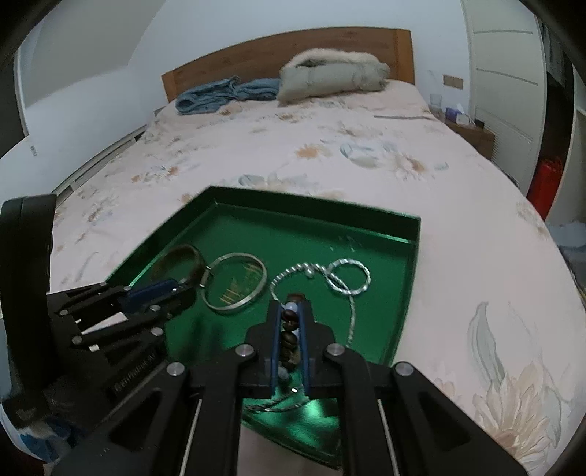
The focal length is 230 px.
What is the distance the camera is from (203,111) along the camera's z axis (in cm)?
108.4

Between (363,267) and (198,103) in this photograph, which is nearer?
(363,267)

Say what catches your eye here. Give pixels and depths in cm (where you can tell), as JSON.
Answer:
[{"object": "wooden headboard", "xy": [285, 47]}, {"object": "folded blue garment", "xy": [223, 93], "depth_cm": 103.8}, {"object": "grey fur-trimmed coat", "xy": [329, 73], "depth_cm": 77.4}]

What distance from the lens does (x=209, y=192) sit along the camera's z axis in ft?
1.076

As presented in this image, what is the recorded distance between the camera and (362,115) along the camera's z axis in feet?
2.119

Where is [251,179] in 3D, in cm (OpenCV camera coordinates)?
(-6.7, -11.5, 37.3)

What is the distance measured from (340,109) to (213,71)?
1128 mm

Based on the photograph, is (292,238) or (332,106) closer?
(292,238)

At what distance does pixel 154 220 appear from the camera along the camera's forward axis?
1.110 ft

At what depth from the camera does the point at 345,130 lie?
1.725 feet

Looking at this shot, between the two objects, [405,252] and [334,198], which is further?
[334,198]

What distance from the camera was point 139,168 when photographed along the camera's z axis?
666 millimetres

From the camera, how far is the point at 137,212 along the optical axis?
0.382 m

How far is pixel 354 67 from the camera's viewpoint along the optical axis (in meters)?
0.749

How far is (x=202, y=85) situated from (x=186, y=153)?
866 millimetres

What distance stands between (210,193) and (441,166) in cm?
41.8

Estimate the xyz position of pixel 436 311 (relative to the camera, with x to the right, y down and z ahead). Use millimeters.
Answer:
(121, 53, 151)

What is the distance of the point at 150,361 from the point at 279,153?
443 mm
